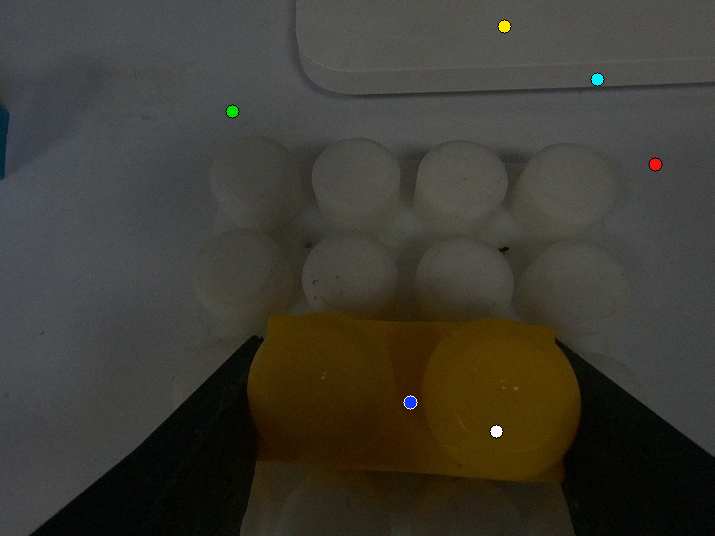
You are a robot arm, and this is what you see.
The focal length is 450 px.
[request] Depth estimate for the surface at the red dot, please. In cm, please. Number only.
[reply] 14.7
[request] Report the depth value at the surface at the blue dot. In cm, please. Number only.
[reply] 8.5
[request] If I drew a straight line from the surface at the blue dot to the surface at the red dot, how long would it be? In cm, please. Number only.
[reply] 12.5
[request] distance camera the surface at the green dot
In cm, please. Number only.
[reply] 15.8
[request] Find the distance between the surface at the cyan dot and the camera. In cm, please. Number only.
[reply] 15.6
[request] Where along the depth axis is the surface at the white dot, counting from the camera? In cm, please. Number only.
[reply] 7.0
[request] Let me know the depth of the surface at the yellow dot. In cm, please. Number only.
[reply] 15.4
